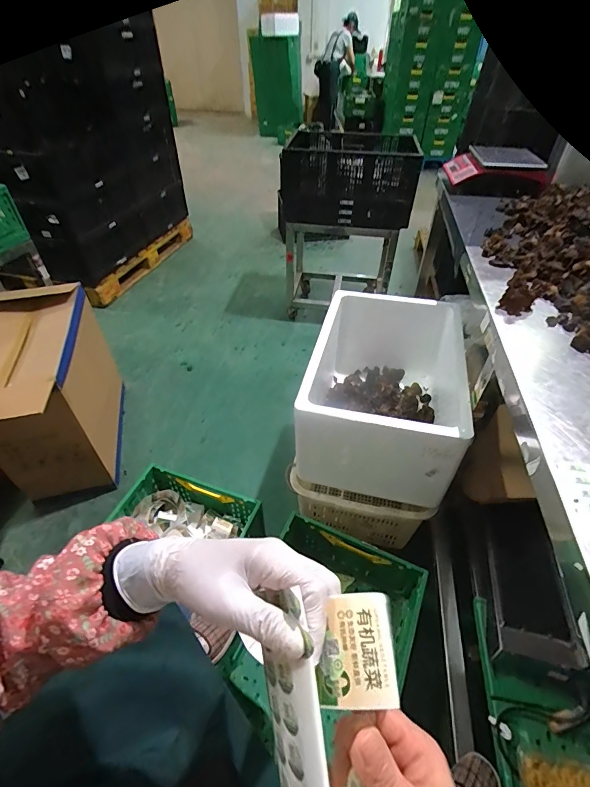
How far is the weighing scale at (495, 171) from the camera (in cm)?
139.8
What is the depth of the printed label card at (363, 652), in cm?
23.3
